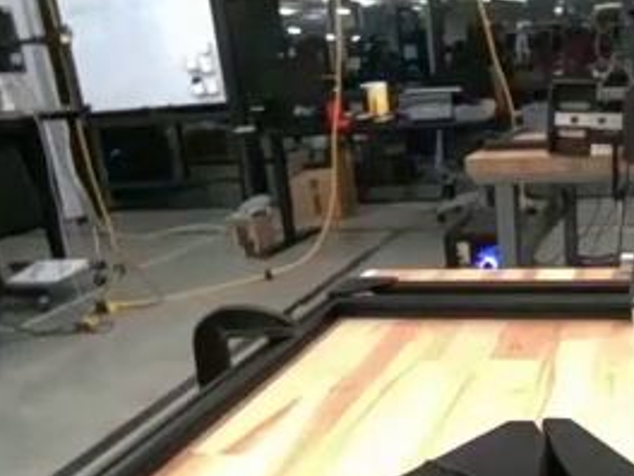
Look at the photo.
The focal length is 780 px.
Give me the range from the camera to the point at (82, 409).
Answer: 9.7 feet
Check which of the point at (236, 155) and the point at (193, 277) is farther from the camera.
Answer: The point at (236, 155)
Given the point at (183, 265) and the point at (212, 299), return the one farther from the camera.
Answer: The point at (183, 265)
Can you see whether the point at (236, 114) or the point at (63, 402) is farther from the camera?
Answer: The point at (236, 114)
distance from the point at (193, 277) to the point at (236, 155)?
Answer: 4.3 feet
